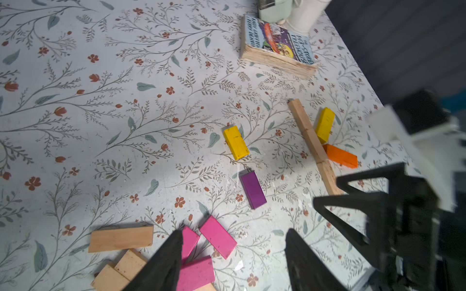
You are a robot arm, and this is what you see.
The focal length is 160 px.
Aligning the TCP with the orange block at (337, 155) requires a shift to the right.
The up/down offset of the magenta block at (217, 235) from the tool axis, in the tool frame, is 14.8 centimeters down.
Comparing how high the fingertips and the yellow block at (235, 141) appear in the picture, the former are lower.
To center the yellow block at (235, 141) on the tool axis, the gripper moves 0.6 centimeters right and 5.0 centimeters down.
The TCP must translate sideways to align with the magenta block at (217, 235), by 2.4 centimeters left.
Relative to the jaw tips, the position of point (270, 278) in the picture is lower.
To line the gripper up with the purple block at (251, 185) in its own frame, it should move 3.4 centimeters right and 10.9 centimeters down.
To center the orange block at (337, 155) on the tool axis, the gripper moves 24.3 centimeters right and 10.3 centimeters down.
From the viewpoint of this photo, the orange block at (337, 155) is 37.9 centimeters away.
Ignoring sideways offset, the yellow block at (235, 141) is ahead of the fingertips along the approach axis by 22.2 centimeters.
